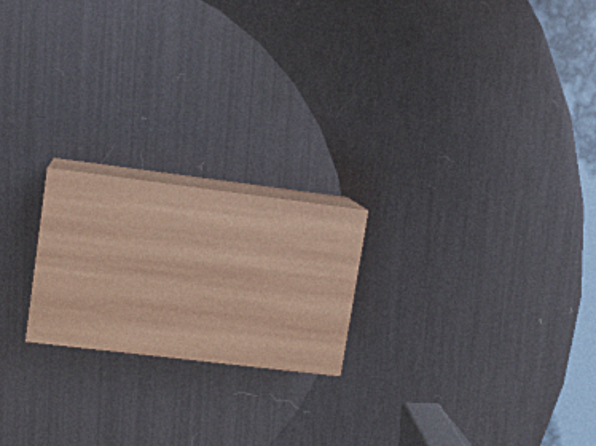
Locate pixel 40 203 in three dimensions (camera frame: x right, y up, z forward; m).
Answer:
(-0.057, 0.004, 0.205)

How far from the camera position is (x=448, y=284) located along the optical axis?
217mm

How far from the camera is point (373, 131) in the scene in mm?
212

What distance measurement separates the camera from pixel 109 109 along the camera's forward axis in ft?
0.669

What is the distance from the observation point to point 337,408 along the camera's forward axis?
0.223 m

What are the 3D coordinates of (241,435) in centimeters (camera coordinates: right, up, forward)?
(-1.3, -5.0, 22.3)

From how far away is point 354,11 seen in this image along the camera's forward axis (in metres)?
0.204

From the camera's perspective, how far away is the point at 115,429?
21.7cm

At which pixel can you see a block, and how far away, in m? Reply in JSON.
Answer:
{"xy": [195, 268], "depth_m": 0.194}

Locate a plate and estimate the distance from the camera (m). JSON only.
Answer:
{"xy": [133, 45], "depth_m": 0.202}

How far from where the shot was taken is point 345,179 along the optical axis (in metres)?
0.216

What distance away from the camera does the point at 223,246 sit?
195mm
